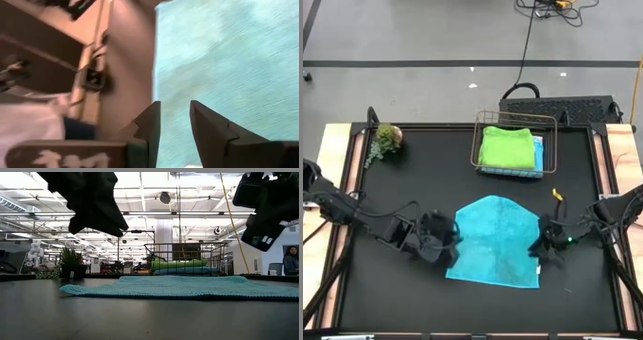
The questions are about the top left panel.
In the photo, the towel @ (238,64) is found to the right of the gripper.
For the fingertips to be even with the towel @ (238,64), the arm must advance 0.086 m.
